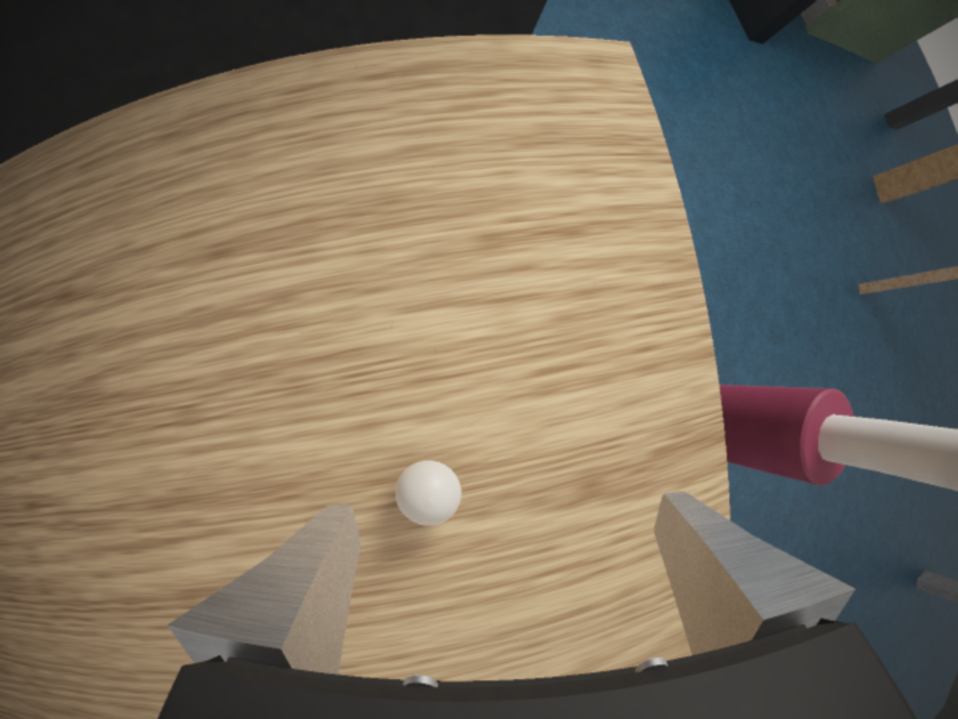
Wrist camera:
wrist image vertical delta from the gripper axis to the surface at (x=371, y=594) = 171 mm down
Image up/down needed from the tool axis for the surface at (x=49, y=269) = up
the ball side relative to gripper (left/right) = left
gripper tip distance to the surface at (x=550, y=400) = 196 mm
